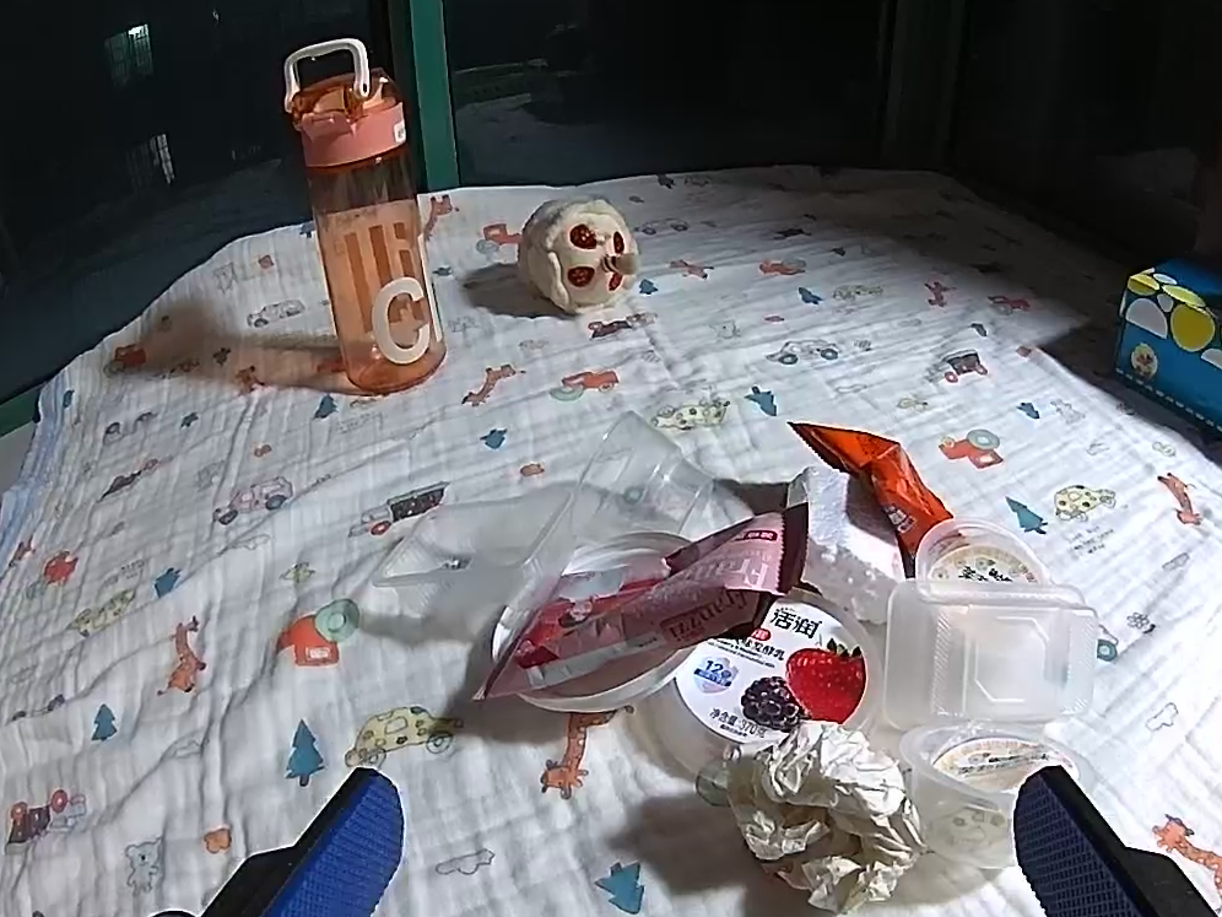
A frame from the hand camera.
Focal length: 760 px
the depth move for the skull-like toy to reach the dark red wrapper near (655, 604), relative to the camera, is closer
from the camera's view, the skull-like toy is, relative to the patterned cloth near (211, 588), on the right.
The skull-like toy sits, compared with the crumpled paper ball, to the left in the photo.
